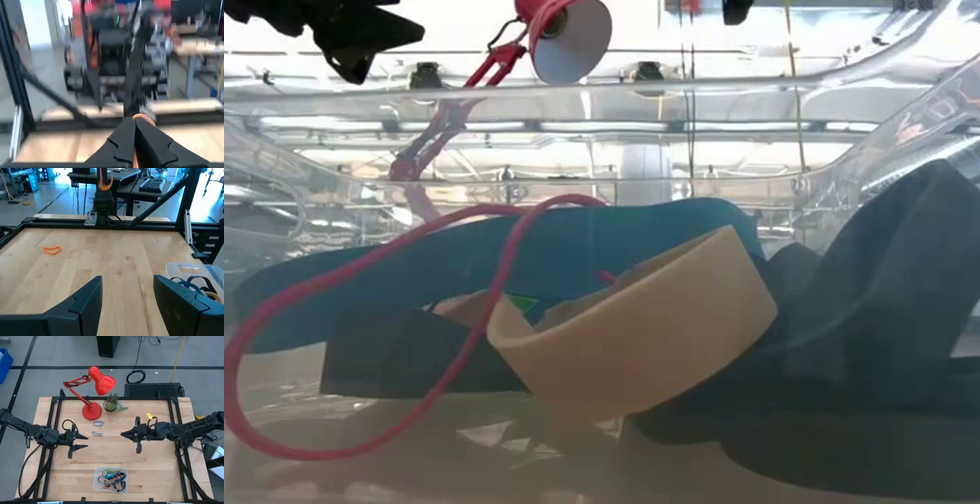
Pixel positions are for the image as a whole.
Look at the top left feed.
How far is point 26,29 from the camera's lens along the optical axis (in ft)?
16.212

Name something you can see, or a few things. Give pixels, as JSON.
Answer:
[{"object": "thin orange rubber band", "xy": [145, 117]}]

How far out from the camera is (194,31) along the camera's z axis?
335.0cm

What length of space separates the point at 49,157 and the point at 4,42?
0.350 meters

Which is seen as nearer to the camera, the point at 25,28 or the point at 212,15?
the point at 212,15

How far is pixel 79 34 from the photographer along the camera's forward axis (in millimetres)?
2597

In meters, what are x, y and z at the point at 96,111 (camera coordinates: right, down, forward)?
(-0.061, 0.110, 0.728)

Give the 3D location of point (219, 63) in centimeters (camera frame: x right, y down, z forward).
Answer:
(208.9, -38.5, 357.1)

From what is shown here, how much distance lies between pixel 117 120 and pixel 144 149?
1.918 ft

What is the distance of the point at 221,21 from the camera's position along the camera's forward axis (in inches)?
170.04

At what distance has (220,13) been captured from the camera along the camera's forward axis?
429.6 cm

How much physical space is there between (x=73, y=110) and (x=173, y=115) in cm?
35.9

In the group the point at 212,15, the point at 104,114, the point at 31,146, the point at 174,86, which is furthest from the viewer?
the point at 212,15

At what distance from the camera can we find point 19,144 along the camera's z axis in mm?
575

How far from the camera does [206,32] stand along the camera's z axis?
3188 mm

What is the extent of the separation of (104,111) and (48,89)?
0.240 metres

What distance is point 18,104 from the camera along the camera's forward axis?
1.952ft

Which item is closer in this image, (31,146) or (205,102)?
(31,146)
